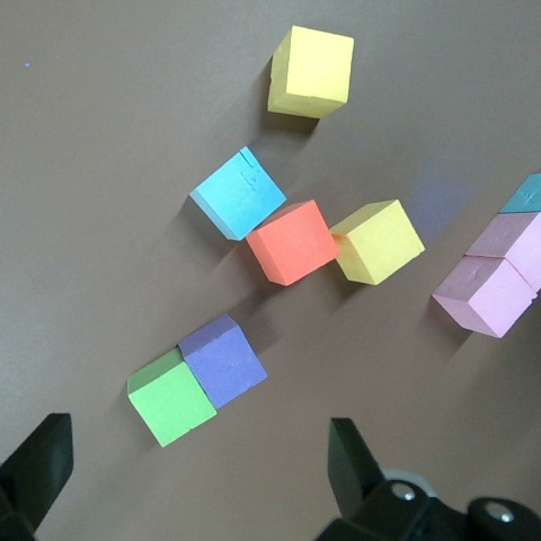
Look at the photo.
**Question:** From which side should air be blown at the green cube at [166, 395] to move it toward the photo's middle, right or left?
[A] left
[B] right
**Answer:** [A] left

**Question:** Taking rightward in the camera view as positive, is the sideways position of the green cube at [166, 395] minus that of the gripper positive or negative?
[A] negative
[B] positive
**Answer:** [A] negative

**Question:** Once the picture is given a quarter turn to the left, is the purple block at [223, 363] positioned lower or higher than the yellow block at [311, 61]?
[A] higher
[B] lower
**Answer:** [B] lower

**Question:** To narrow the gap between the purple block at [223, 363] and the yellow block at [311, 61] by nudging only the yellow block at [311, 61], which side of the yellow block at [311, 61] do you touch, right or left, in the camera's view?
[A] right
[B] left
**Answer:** [A] right

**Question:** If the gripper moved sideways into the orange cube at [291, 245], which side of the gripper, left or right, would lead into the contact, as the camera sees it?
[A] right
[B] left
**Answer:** [A] right

